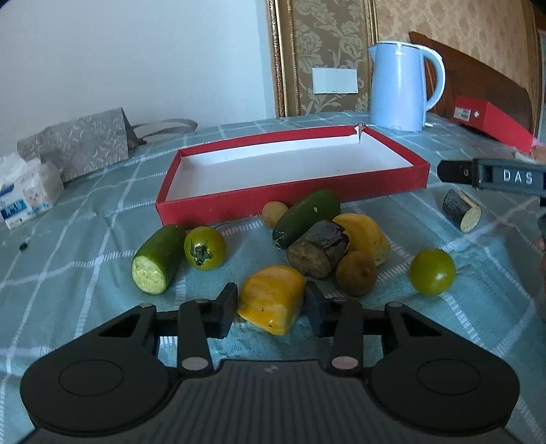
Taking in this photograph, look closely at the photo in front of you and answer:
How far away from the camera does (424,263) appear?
151 mm

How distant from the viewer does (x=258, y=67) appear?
0.726 metres

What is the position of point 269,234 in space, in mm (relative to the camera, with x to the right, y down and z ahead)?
(-1, 6, 232)

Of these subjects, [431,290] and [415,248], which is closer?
[431,290]

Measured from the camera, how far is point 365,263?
161 mm

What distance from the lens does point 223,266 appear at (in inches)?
8.01

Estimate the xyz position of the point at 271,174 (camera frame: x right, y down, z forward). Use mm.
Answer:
(1, -71, 338)

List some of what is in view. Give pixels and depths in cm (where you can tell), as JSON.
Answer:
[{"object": "cut cucumber", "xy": [159, 258], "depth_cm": 17.3}, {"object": "grey bag", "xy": [78, 145], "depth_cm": 41.4}, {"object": "tissue pack", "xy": [26, 193]}, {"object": "red tray", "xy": [290, 202]}, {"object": "kiwi", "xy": [357, 273], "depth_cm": 15.8}, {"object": "green tomato", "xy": [205, 248], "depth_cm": 18.3}]

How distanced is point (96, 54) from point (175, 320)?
886mm

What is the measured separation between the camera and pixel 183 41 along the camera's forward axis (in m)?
0.606

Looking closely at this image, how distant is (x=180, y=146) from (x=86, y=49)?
0.551 meters

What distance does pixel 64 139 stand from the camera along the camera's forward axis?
0.392m

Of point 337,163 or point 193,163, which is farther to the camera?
point 193,163

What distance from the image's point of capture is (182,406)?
0.142ft

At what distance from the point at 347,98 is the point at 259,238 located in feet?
2.521

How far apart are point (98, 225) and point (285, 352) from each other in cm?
27.3

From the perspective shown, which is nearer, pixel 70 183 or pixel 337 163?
pixel 337 163

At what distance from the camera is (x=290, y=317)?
0.130 m
